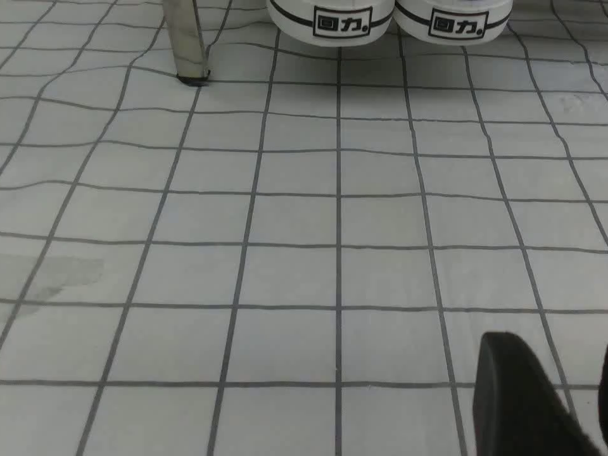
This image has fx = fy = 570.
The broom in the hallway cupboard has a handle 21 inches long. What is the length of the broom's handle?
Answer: The broom's handle is 21 inches long.
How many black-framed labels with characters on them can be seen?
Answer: There are two of them.
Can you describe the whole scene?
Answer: The view looks across a pale tiled floor with dark grout lines. At the top are the rounded white ends of what look like a pair of shoes, near a light-coloured furniture leg. A black part, probably the gripper's finger, shows in the lower right corner.
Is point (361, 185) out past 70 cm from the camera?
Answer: No.
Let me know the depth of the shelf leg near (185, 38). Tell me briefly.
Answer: Its depth is about 38.4 cm.
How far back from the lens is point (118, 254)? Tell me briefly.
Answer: Close to 28.8 cm.
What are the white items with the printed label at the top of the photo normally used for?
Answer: Wearing on the feet
